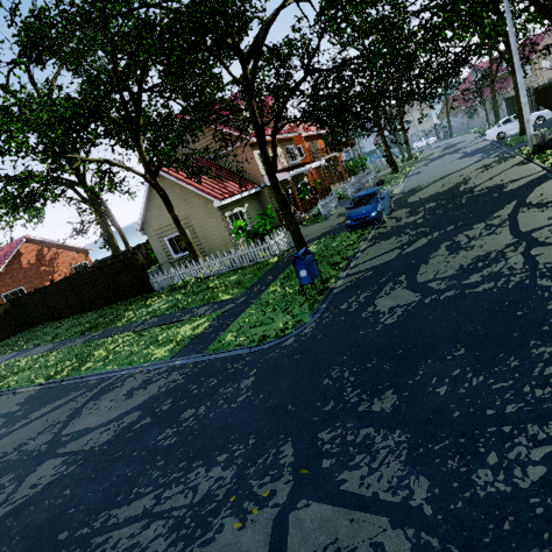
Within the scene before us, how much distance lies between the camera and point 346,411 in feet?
17.2

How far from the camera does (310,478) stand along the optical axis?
14.3 ft

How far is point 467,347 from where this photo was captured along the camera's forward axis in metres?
5.48

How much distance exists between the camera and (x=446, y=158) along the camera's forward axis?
3149cm

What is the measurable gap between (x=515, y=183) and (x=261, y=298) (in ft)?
35.7

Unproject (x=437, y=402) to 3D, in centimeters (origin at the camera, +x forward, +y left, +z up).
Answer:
(466, -210, -165)

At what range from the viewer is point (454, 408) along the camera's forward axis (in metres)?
4.44

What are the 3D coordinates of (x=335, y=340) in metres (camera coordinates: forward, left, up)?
(7.47, -1.24, -1.32)

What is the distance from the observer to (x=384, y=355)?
620 cm

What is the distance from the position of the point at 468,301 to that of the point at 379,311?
1.84 m

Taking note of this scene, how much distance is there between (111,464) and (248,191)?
786 inches

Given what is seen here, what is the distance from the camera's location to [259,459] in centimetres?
504

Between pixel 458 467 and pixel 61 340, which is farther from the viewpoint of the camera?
pixel 61 340

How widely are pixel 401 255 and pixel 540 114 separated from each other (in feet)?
85.9

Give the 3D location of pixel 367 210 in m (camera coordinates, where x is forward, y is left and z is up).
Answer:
(16.05, -4.02, 2.84)

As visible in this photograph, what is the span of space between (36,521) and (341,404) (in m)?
4.94

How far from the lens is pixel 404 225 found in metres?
14.6

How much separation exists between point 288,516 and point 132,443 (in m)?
3.99

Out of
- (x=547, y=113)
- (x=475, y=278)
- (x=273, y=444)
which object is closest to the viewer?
(x=273, y=444)

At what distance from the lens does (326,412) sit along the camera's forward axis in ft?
17.7

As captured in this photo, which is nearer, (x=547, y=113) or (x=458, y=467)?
(x=458, y=467)

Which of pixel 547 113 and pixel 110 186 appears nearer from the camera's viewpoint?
pixel 110 186

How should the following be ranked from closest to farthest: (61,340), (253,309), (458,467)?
(458,467), (253,309), (61,340)
